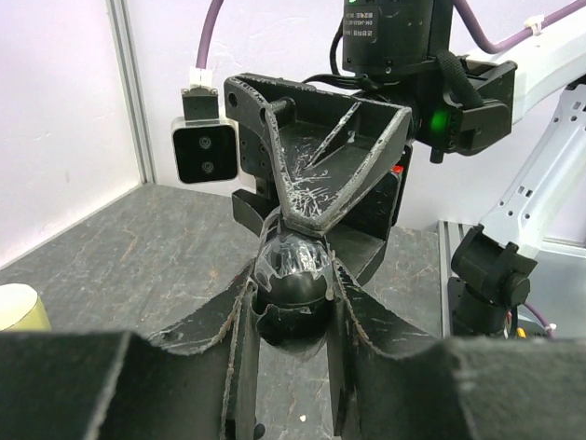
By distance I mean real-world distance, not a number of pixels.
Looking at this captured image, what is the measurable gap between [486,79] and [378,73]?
95 millimetres

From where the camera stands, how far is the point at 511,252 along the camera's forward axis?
41.6cm

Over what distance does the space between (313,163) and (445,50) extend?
163 mm

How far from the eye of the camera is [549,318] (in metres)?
0.54

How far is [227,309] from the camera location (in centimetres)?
9.5

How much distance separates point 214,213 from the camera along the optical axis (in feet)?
2.59

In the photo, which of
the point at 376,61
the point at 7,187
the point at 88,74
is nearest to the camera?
the point at 376,61

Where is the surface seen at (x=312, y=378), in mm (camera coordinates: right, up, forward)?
(24, -193, 443)

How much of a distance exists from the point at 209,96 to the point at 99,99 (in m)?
0.67

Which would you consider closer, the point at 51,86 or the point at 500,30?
the point at 500,30

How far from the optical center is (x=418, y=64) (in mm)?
230

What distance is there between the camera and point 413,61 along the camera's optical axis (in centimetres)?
22.7

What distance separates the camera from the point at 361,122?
16.7cm

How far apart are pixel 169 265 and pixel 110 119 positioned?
40.6cm

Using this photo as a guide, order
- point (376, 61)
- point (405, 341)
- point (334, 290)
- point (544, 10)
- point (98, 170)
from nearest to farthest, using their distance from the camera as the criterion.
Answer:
1. point (405, 341)
2. point (334, 290)
3. point (376, 61)
4. point (544, 10)
5. point (98, 170)

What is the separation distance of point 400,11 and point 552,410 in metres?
0.23

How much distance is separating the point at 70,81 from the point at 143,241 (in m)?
0.34

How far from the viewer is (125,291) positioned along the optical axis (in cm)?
57.1

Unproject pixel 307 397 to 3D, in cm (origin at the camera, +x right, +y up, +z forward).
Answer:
(1.7, -20.6, 42.0)

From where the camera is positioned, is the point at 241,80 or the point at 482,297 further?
the point at 482,297

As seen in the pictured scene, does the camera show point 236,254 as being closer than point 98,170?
Yes

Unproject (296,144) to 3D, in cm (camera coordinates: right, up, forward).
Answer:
(0.2, 3.4, 16.2)

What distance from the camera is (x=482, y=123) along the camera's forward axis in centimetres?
25.5
